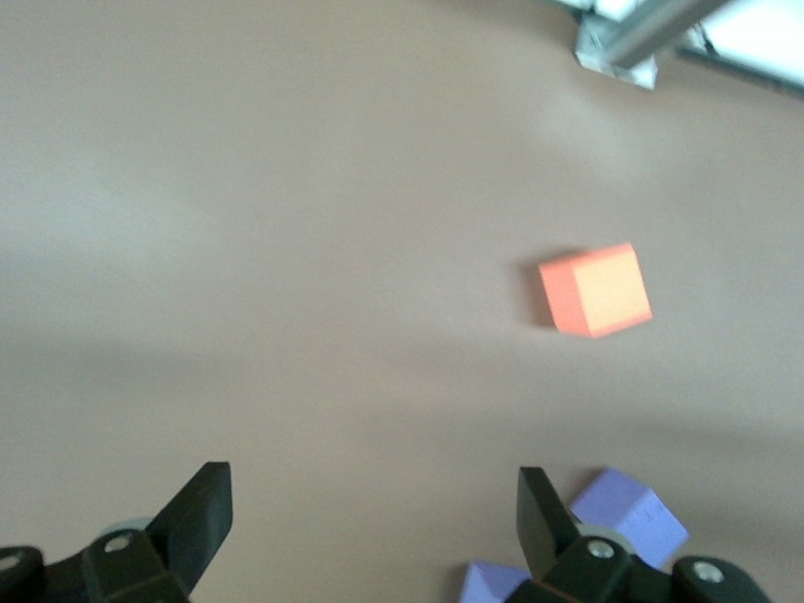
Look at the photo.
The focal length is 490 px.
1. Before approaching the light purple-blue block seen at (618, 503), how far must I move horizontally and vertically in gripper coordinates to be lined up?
20.3 centimeters right, then 14.0 centimeters down.
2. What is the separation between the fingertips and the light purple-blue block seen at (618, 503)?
36.1 centimeters.
